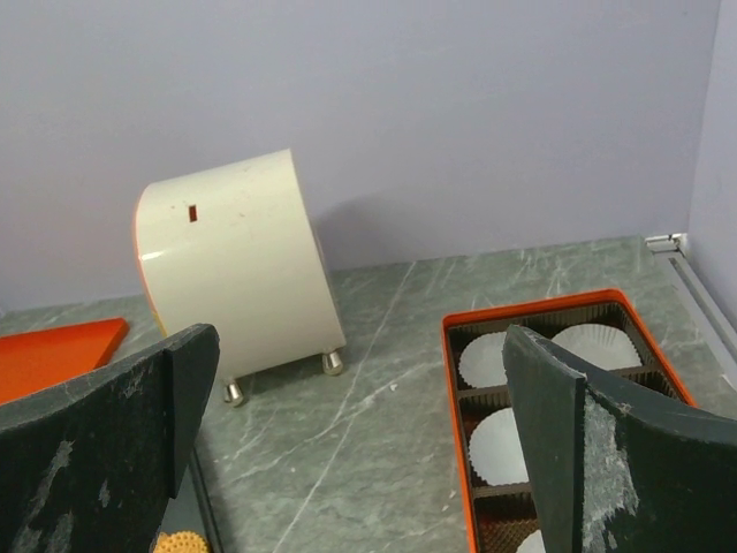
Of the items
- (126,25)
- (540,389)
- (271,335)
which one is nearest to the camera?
(540,389)

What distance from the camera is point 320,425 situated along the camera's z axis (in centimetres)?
55.1

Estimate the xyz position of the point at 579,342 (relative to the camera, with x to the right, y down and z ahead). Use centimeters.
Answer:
(22.5, 7.0, 52.6)

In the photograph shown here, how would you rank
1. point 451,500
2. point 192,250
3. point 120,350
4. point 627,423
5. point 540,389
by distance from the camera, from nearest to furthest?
point 627,423 < point 540,389 < point 451,500 < point 192,250 < point 120,350

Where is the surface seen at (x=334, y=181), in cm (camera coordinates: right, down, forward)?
(-4.9, -13.7, 72.1)

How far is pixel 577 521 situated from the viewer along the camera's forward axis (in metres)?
0.10

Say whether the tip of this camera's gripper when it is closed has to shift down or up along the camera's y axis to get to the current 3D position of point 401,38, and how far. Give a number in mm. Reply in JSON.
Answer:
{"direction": "up", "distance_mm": 307}

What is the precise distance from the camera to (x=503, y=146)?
660 millimetres

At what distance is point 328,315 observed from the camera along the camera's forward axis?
520mm

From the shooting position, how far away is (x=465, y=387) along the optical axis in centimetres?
51.8

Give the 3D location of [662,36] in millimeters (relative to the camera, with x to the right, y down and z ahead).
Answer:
(338, -276, 560)

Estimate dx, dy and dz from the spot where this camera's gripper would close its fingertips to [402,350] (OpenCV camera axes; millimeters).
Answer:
(45, 74, 468)

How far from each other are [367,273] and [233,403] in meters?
0.28

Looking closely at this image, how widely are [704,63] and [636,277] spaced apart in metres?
0.26

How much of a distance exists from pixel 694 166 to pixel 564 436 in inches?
27.00

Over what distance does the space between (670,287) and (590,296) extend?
0.14m

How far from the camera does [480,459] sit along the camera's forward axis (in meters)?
0.45

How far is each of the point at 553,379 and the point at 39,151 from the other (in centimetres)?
86.7

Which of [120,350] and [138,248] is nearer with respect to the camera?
[138,248]

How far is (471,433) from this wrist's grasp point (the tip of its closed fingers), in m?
0.37

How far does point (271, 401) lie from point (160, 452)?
1.649 feet

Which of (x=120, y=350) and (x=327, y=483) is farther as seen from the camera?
(x=120, y=350)

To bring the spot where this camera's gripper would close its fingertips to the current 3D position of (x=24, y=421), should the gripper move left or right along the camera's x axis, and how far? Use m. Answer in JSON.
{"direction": "left", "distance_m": 0.050}

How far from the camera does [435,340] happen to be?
0.62 m

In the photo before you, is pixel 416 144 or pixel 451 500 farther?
pixel 416 144

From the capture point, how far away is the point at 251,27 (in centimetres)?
61.9

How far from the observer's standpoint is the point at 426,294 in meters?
0.70
